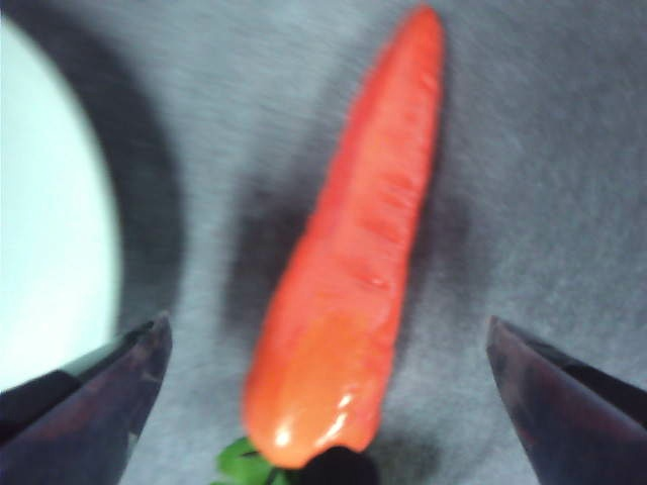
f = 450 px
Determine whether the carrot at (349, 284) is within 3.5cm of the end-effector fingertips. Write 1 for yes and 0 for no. 1
